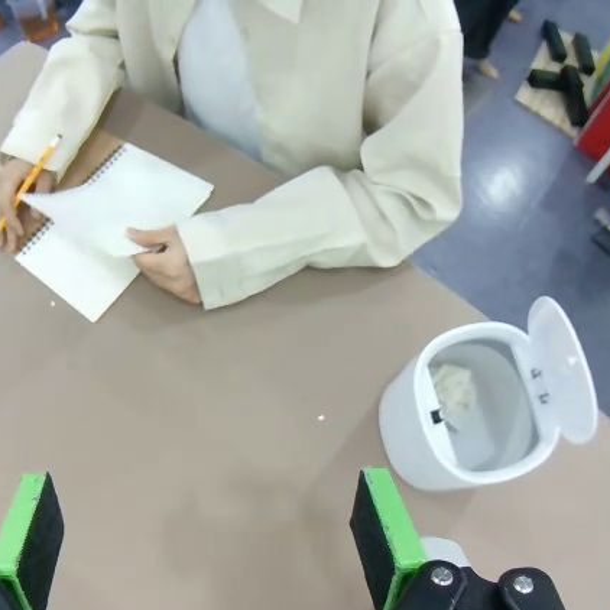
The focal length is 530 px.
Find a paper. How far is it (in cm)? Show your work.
Pixel: (140, 191)
Opposite edges: (59, 236), (184, 172)
Span in pixels = sqrt((184 - 59)**2 + (236 - 172)**2) = 140 px
Physical span ~ 17.3 cm
Depth = focal length * physical span / span in pixels = 530 * 17.3 / 140 = 65.5 cm
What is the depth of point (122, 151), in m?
0.633
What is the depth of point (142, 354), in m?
0.556
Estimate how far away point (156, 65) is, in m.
0.634
